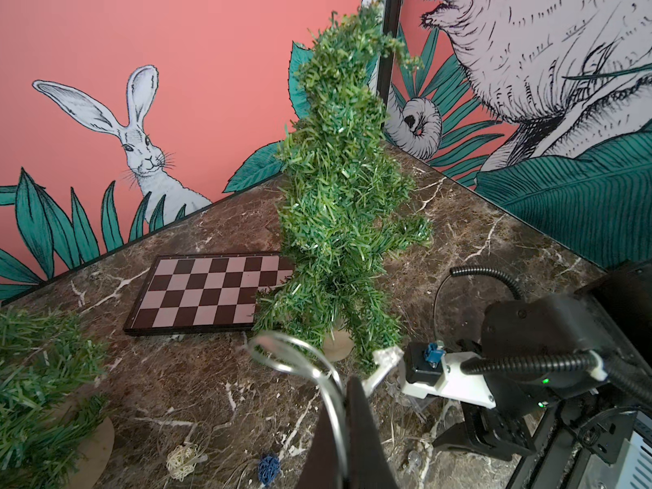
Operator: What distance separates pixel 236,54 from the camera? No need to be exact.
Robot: about 0.57 meters
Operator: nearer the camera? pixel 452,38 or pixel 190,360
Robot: pixel 190,360
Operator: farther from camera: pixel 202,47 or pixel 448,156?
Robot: pixel 448,156
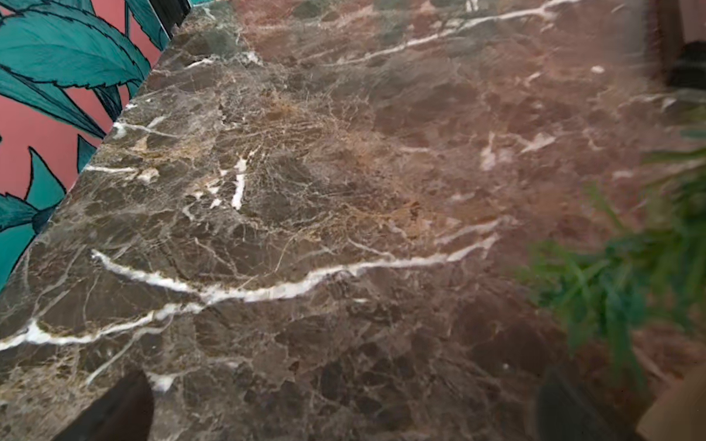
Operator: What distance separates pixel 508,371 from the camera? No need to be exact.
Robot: about 0.16 meters
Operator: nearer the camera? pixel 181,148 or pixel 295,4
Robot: pixel 181,148
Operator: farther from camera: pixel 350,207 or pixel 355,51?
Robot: pixel 355,51
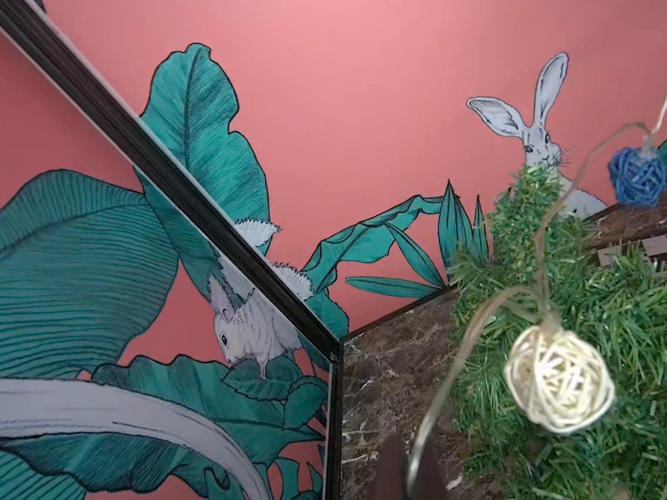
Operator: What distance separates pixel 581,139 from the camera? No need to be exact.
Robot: about 0.60 meters
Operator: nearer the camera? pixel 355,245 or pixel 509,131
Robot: pixel 509,131
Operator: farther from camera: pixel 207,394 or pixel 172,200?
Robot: pixel 172,200
